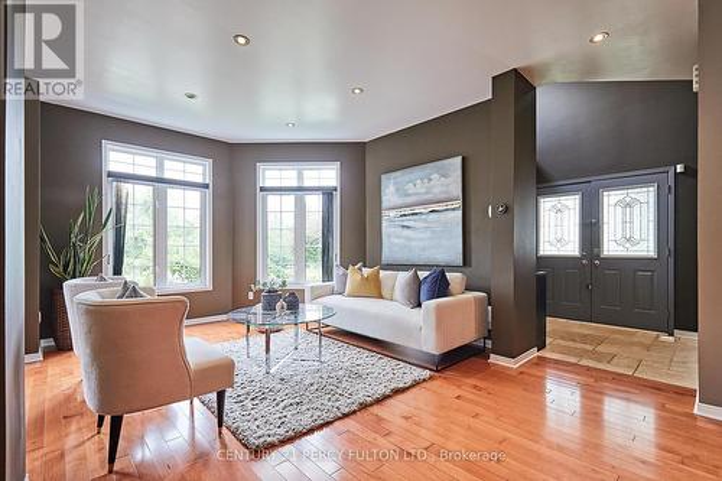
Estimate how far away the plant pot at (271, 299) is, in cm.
340.4
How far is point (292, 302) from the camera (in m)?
3.395
